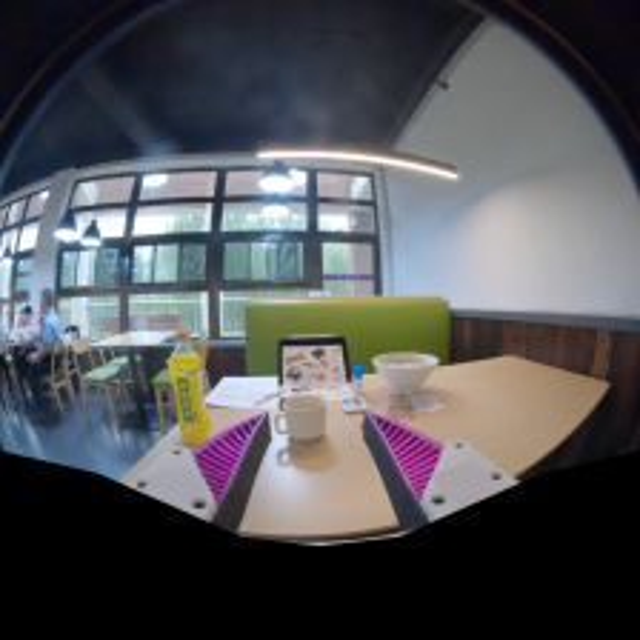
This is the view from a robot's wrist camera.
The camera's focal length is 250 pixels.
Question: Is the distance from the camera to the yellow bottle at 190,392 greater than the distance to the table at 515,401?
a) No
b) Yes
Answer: a) No

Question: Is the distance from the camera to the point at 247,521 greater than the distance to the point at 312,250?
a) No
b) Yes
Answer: a) No

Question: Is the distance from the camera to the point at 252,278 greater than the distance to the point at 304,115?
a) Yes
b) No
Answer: a) Yes

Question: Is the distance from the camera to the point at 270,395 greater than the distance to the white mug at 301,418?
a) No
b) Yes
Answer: b) Yes

